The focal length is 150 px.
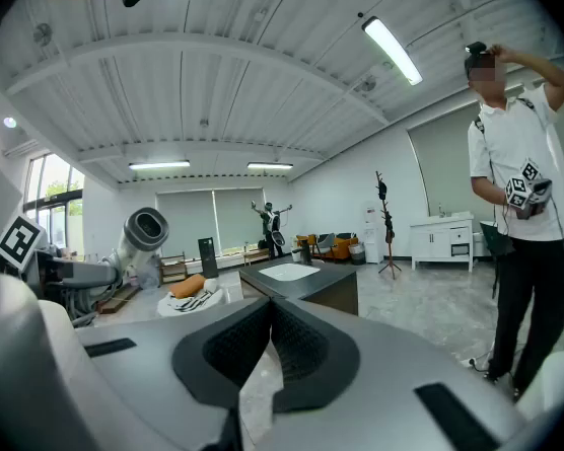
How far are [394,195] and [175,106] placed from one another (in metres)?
4.154

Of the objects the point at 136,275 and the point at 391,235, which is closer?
the point at 391,235

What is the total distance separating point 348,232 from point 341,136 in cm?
240.2

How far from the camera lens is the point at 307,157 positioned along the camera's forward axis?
3.700m

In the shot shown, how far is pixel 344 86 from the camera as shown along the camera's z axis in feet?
5.276

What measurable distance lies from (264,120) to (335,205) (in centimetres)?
281.6

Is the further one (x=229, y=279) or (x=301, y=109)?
(x=229, y=279)

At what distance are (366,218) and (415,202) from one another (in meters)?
1.047

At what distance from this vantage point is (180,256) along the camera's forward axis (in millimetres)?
3796

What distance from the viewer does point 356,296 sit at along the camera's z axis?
0.823 metres

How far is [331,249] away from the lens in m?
3.250

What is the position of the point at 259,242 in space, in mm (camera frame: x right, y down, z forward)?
(-749, 574, 4990)

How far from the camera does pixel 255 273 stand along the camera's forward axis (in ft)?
3.680

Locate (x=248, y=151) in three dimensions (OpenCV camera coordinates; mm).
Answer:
(-696, -1535, 2913)

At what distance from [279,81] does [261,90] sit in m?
0.280

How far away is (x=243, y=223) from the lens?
4.836 metres

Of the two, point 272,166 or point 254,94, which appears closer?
point 254,94

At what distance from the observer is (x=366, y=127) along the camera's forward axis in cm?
278.8

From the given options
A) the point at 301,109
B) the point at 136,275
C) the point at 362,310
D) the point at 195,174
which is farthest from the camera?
the point at 195,174

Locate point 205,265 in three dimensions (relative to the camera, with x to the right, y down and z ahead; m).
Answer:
(-1.936, 1.026, 3.582)

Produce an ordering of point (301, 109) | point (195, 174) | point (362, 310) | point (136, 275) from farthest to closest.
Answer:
point (195, 174) → point (136, 275) → point (301, 109) → point (362, 310)

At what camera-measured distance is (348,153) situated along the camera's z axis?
351.1cm

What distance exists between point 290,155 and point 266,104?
5.208 ft
